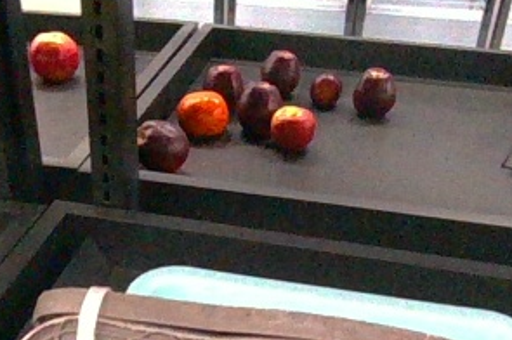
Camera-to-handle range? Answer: 29.1 cm
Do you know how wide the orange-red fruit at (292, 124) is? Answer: 6.9 cm
